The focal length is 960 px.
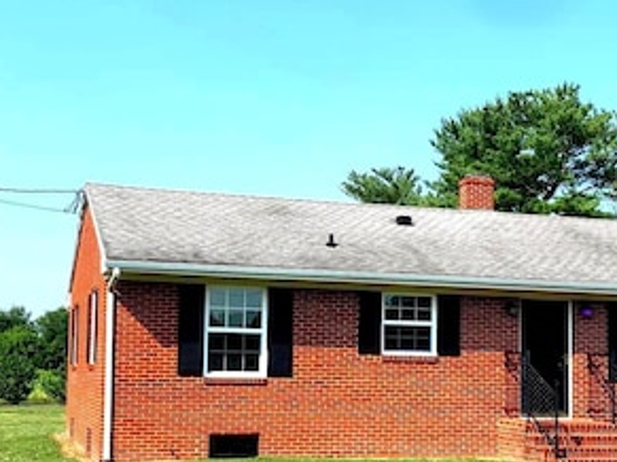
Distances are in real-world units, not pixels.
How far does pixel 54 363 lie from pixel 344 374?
32.5m

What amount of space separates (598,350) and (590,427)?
157 centimetres

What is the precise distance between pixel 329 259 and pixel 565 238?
229 inches

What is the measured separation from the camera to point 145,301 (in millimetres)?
13957

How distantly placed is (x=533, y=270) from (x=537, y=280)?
0.61 meters

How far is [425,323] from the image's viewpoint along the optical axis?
1499cm

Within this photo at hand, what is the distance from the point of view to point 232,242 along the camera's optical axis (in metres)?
15.1

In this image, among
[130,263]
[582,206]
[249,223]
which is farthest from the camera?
[582,206]

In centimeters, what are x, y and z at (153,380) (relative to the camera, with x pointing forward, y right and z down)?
(1385, -224, 217)

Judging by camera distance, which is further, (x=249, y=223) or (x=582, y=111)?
(x=582, y=111)

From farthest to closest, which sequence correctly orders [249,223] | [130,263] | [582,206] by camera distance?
[582,206], [249,223], [130,263]

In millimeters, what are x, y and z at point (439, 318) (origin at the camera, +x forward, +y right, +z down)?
(15003, 2074, 1389)

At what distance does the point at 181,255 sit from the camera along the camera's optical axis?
46.0 feet

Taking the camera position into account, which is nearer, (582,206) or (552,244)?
(552,244)

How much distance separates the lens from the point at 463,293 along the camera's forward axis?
592 inches

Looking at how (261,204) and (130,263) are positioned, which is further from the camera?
(261,204)

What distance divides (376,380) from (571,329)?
3487 millimetres

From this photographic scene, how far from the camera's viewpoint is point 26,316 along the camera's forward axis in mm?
59090

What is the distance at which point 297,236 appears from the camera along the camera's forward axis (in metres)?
16.1

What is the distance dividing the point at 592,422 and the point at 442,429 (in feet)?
7.83

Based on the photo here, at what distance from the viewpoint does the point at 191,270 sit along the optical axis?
539 inches

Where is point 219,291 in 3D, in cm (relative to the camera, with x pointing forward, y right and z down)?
(1431, -132, 91)

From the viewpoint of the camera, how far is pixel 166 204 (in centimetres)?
1719
